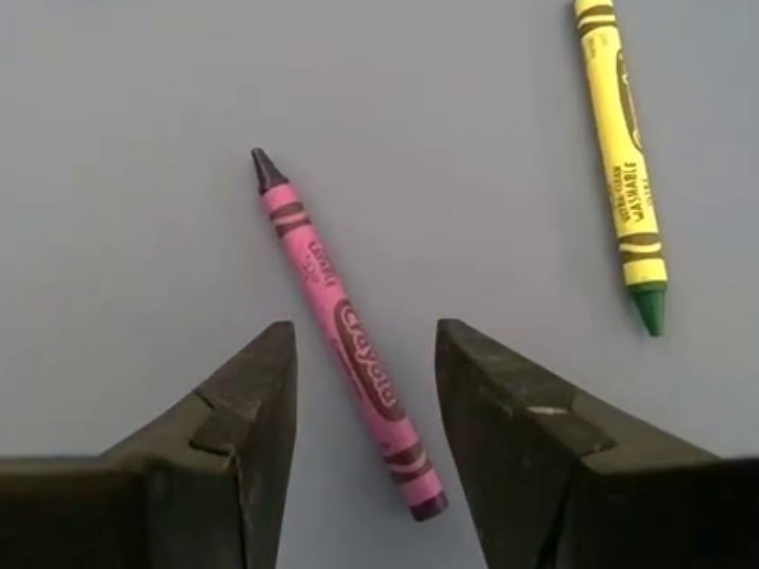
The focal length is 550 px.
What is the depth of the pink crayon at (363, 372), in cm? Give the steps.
True size ~ 9.5 cm
Edges: (253, 151), (434, 515)
Apparent size = sqrt((434 - 253)**2 + (515 - 151)**2) = 407 px
Distance = focal length * true size / apparent size = 550 * 9.5 / 407 = 12.8 cm
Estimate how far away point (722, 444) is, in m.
0.12
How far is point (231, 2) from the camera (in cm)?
15.3
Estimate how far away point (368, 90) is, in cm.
14.6
